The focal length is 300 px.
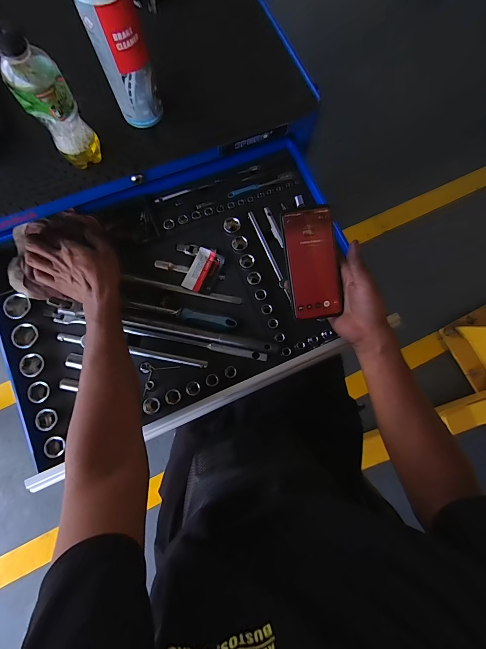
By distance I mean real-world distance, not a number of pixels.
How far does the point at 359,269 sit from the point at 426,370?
1.469 metres

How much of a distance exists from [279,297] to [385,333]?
0.593ft

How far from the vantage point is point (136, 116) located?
477 mm

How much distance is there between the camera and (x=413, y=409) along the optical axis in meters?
0.412

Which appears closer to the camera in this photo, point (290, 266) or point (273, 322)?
point (290, 266)

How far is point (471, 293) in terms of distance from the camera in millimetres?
1383

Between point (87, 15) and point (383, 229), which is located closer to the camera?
point (87, 15)

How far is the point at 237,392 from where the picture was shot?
462 millimetres

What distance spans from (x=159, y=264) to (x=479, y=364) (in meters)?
1.623

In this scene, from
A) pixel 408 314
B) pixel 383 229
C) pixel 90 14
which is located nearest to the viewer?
pixel 90 14

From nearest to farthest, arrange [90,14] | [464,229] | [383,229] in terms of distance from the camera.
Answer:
[90,14] < [464,229] < [383,229]

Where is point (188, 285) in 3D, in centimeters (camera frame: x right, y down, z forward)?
(-9.4, -6.8, 52.0)

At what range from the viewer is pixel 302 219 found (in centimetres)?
43.6

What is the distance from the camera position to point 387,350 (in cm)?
42.4

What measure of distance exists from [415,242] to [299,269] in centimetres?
134.3

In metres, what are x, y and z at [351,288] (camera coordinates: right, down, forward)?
(0.159, -0.054, 0.430)

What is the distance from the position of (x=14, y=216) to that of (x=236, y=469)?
51.2 centimetres

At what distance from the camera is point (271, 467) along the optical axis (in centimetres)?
41.7

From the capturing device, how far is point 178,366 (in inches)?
19.34

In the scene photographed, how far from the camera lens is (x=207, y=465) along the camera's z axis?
459 mm

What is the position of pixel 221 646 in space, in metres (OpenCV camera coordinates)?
(-0.016, 0.235, 0.220)

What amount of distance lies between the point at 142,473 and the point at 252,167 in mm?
542
